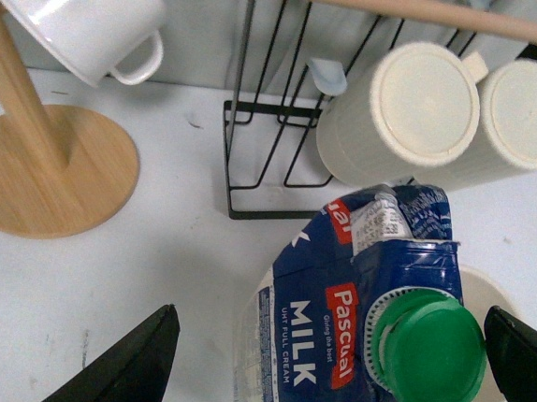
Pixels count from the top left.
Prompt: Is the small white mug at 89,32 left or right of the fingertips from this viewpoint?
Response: left

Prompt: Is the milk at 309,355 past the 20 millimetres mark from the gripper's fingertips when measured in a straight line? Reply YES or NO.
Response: YES.

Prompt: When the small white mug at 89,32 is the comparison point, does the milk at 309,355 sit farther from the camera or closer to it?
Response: closer

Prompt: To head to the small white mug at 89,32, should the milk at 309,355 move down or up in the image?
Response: up

